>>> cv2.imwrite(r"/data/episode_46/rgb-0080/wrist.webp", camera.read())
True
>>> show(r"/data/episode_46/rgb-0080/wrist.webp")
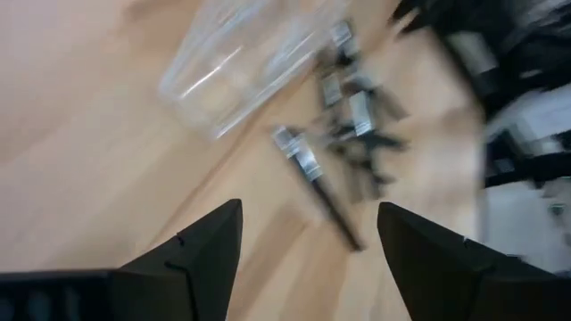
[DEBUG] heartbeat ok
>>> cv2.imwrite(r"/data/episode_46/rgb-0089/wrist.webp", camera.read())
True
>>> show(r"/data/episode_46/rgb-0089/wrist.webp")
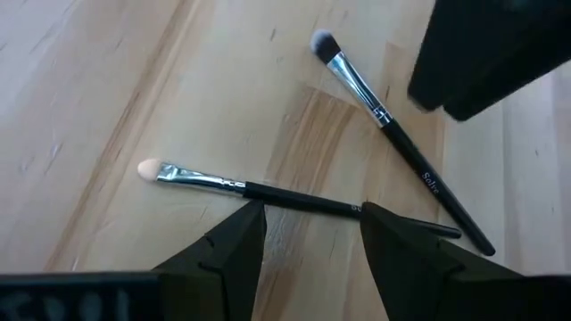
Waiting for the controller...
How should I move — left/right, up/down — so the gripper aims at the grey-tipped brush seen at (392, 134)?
right 3.6 cm, then up 2.4 cm

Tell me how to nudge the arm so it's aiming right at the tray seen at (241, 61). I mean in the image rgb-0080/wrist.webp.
left 4.8 cm, then up 5.3 cm

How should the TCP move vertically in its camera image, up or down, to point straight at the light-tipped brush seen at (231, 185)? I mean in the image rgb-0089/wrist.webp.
up

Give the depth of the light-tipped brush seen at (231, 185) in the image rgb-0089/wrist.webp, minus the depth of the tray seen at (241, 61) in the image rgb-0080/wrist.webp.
-13.1 cm

